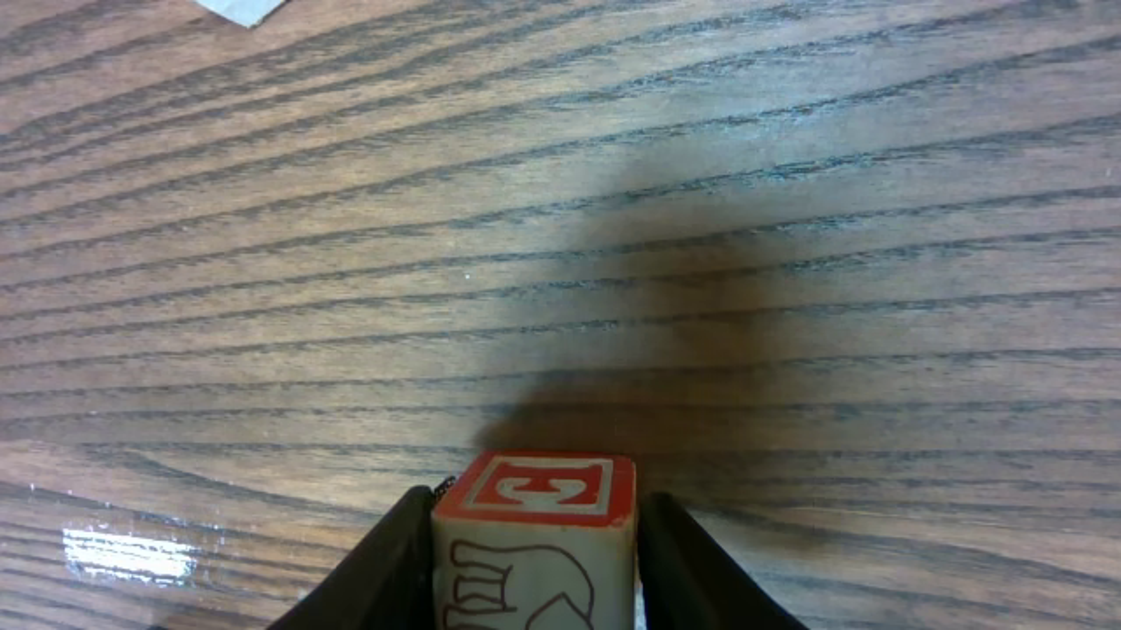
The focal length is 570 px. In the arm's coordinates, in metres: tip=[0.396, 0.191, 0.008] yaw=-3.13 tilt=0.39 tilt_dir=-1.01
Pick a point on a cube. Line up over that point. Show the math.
Cube: at (535, 513)
Going straight down, the gripper lands at: (554, 521)
Offset right in the picture ≈ 0.000 m
Offset up in the picture ≈ 0.007 m
Picture right, in the arm's axes = (cos(yaw), sin(yaw)) = (cos(-3.13), sin(-3.13)) = (-1.000, -0.012)
Picture up, in the arm's axes = (-sin(yaw), cos(yaw)) = (0.012, -1.000)
Move = offset right × picture right + offset up × picture up = 0.000 × (-1.000, -0.012) + 0.007 × (0.012, -1.000) = (0.000, -0.007) m
Target = tip + move = (0.396, 0.191) + (0.000, -0.007) = (0.396, 0.184) m
Length of the move = √(0.000² + (-0.007)²) = 0.007 m
Lined up before moving (within 0.02 m)? 0.007 < 0.02, so yes
